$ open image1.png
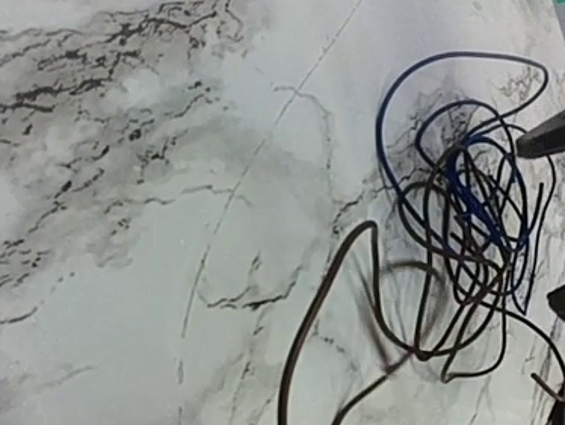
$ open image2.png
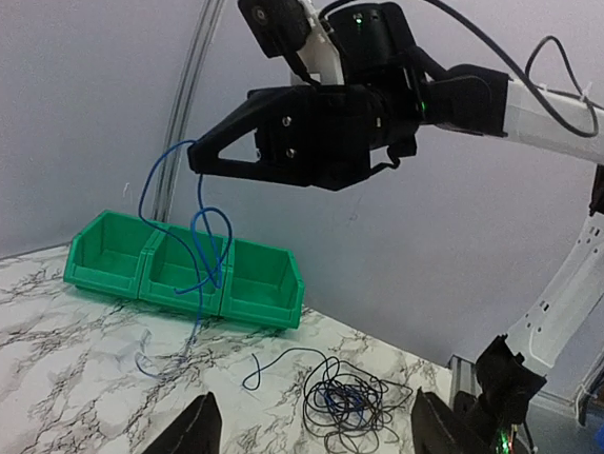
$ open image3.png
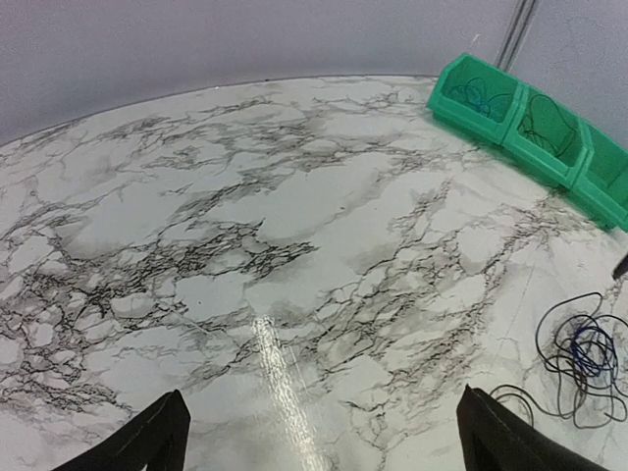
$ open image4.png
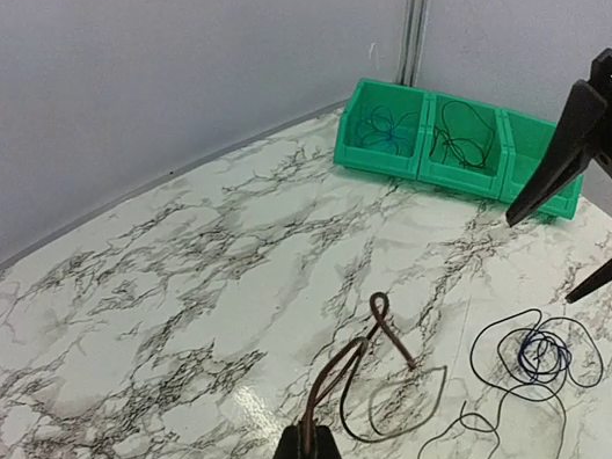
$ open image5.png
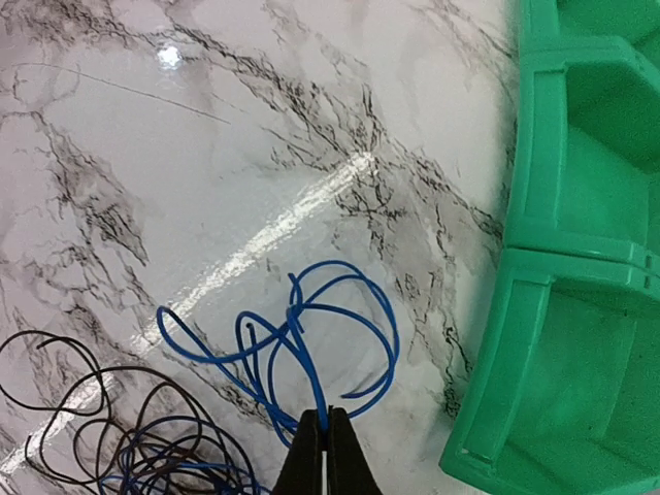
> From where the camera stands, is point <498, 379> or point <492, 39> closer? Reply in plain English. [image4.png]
In the depth comparison of point <498, 379> and point <492, 39>, the closer one is point <498, 379>.
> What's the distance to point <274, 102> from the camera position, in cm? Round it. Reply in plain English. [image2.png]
The camera is separated from point <274, 102> by 21cm.
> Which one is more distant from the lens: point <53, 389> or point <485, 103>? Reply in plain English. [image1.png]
Between point <53, 389> and point <485, 103>, the greater distance from the camera belongs to point <485, 103>.
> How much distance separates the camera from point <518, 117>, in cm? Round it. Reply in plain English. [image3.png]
The distance between the lens and point <518, 117> is 38cm.
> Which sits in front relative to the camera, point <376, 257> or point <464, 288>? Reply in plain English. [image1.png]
In the depth comparison of point <376, 257> and point <464, 288>, the closer one is point <376, 257>.
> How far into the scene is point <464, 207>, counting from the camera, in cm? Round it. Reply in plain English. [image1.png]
The distance from the camera to point <464, 207> is 20cm.
